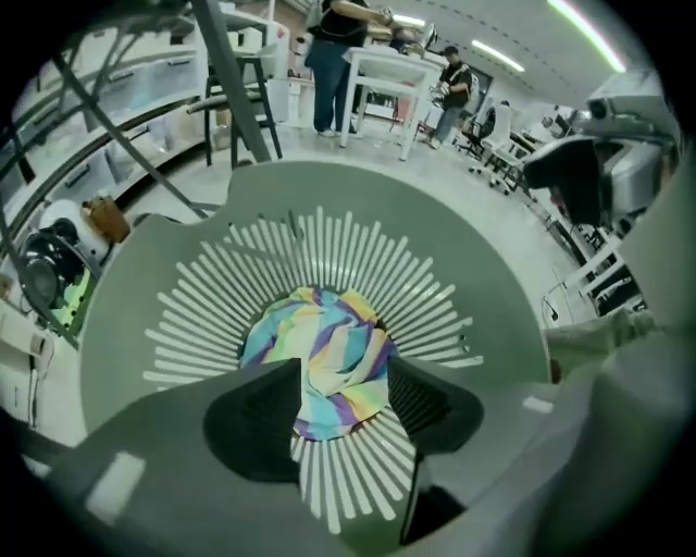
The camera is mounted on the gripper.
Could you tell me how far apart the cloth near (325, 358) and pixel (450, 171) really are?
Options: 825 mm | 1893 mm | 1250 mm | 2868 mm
1893 mm
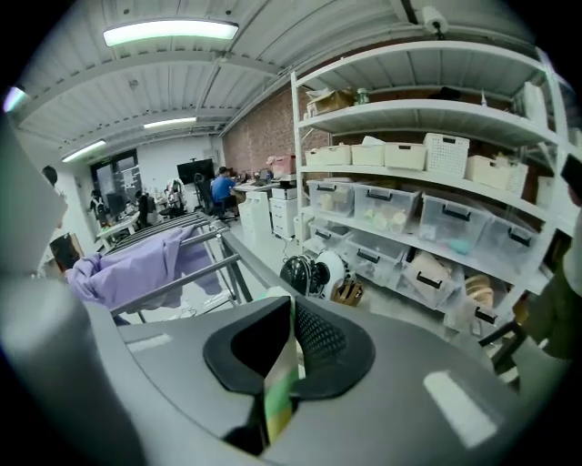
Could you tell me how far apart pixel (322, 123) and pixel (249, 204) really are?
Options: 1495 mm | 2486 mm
1495 mm
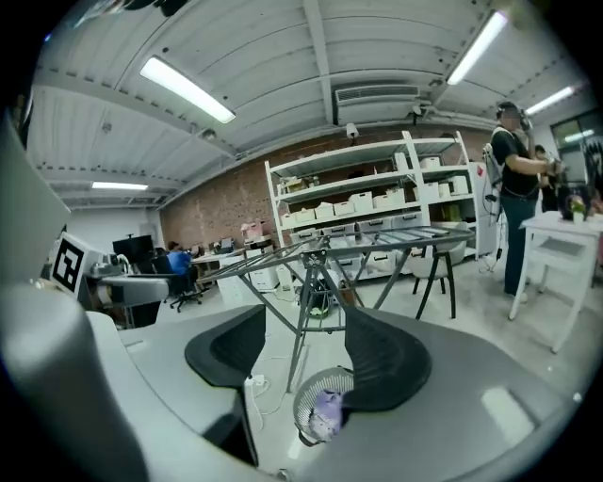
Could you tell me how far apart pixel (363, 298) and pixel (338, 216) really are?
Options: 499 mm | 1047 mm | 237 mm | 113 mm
1047 mm
